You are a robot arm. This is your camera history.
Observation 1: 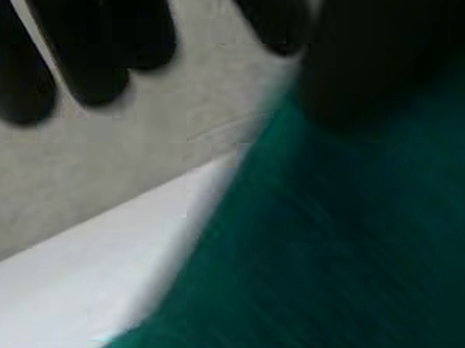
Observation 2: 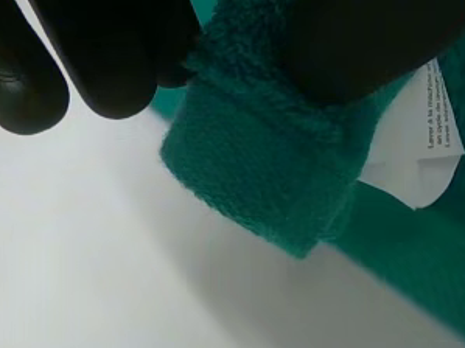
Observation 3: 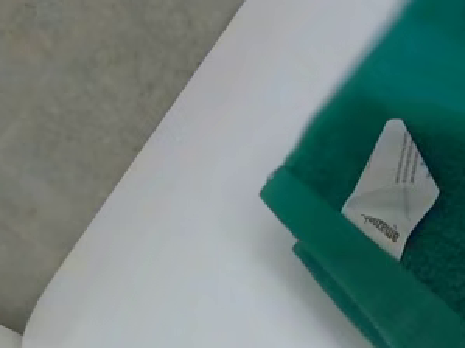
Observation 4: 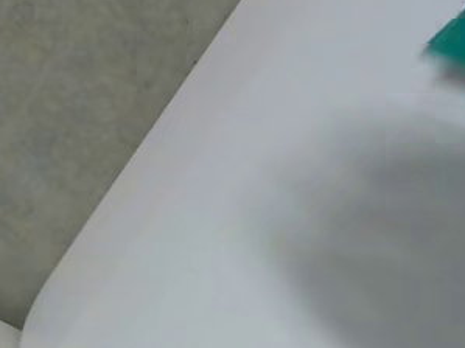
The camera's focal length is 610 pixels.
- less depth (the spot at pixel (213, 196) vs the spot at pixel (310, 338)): The spot at pixel (310, 338).
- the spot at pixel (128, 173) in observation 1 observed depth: 71.9 centimetres.
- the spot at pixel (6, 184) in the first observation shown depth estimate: 60.1 centimetres.
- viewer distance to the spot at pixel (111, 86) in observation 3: 60.1 centimetres.
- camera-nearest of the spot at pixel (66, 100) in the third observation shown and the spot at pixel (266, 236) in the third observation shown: The spot at pixel (266, 236) in the third observation shown.
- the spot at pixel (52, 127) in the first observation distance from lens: 64.6 centimetres.
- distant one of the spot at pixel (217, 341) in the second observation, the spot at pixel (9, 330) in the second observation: The spot at pixel (9, 330) in the second observation.
